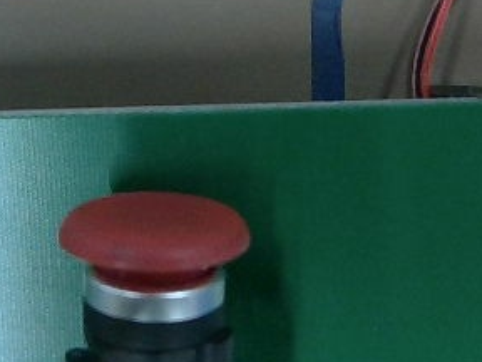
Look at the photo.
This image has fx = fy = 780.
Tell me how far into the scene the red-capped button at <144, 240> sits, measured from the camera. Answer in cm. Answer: 15.9 centimetres
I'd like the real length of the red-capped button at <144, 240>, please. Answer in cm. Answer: 4.0 centimetres
